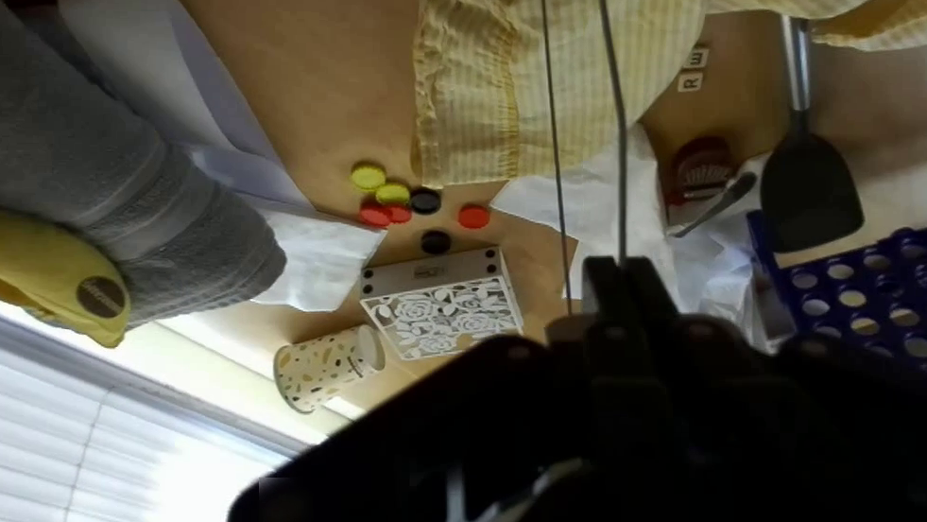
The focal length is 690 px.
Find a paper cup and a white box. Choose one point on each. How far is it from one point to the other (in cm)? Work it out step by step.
Paper cup: at (328, 365), depth ≈ 78.6 cm
White box: at (445, 307), depth ≈ 74.4 cm
Gap across the image ≈ 15.3 cm
Depth gap = 78.6 - 74.4 = 4.2 cm
Total distance = sqrt(gap across the image^2 + depth gap^2) = sqrt(15.3^2 + 4.2^2) = 15.9 cm
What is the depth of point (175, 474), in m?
0.769
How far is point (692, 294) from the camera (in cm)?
74.7
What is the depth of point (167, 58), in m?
0.489
